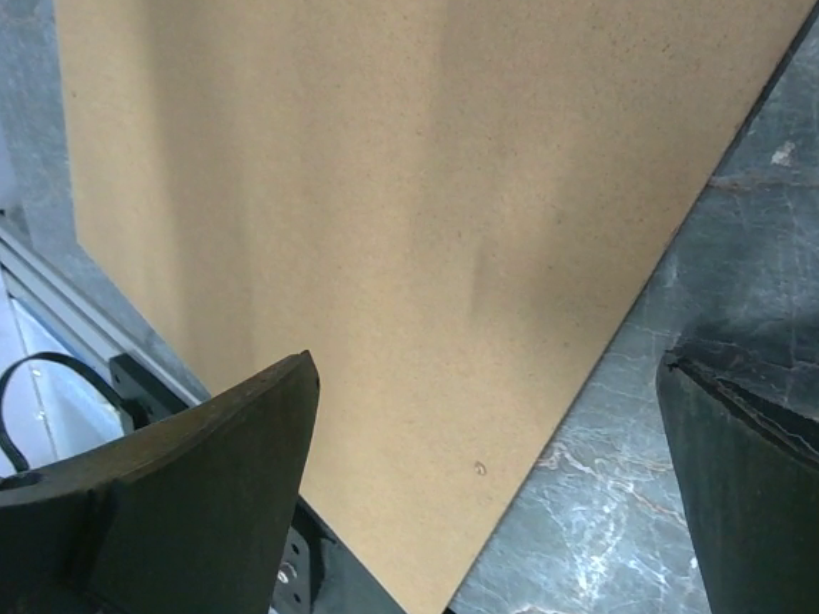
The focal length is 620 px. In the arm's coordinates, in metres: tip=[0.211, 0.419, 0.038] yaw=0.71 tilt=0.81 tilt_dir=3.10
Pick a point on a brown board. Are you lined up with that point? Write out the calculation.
Brown board: at (397, 139)
Where the gripper would land if lowered straight down: (552, 327)
Gap right in the image ≈ -0.055 m
Gap up in the image ≈ 0.046 m
Image right, in the arm's axes = (cos(yaw), sin(yaw)) = (cos(0.71), sin(0.71)) = (0.758, 0.652)
Image up, in the arm's axes = (-sin(yaw), cos(yaw)) = (-0.652, 0.758)
Move = gap right * image right + gap up * image up = -0.055 * (0.758, 0.652) + 0.046 * (-0.652, 0.758) = (-0.072, -0.001) m
New position = tip + move = (0.211, 0.419) + (-0.072, -0.001) = (0.139, 0.418) m
Length of the move = sqrt((-0.072)^2 + (-0.001)^2) = 0.072 m
Lined up (within 0.02 m)? 0.072 >= 0.02, so no
